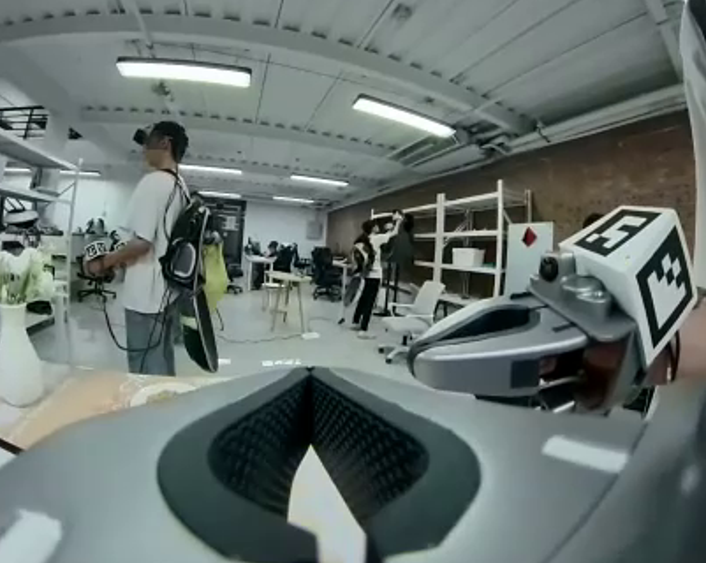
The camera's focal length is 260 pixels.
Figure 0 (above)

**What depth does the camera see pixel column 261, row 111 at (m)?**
about 2.94 m

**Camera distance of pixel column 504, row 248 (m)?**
about 3.01 m

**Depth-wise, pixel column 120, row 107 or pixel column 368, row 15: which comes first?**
pixel column 368, row 15

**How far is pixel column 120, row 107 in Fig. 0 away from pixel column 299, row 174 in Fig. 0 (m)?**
about 3.30 m

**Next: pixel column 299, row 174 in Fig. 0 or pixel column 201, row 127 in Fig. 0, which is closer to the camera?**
pixel column 201, row 127 in Fig. 0

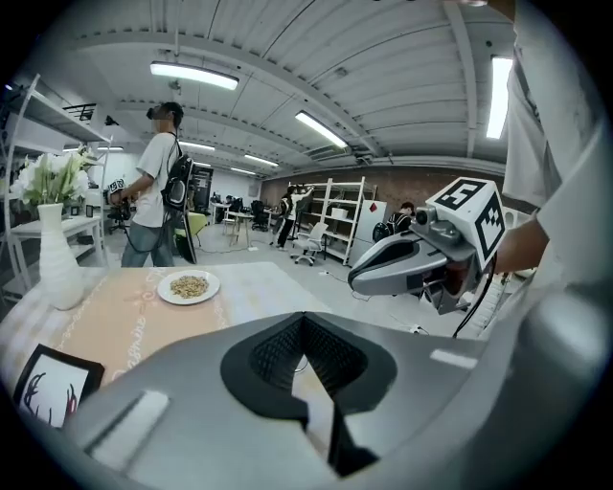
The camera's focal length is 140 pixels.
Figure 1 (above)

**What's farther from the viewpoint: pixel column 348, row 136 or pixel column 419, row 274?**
pixel column 348, row 136

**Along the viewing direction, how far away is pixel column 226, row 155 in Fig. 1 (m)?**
about 4.49 m

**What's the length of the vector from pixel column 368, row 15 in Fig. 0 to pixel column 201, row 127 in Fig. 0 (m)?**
about 2.77 m

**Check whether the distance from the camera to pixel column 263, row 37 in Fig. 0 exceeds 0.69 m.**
yes

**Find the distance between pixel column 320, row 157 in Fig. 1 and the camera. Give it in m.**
about 3.92 m

